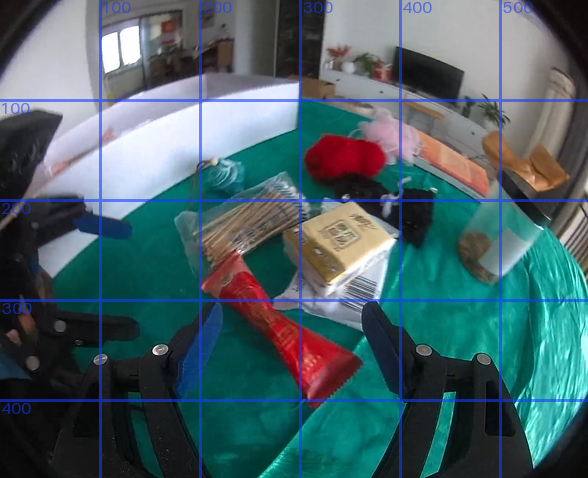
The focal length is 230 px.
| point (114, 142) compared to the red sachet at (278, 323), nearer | The red sachet at (278, 323) |
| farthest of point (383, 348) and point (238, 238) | Point (238, 238) |
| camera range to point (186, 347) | 7 centimeters |
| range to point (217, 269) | 17 centimeters |
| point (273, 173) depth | 30 centimeters |
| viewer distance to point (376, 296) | 16 centimeters |
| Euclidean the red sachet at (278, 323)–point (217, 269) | 7 centimeters |
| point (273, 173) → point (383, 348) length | 26 centimeters |
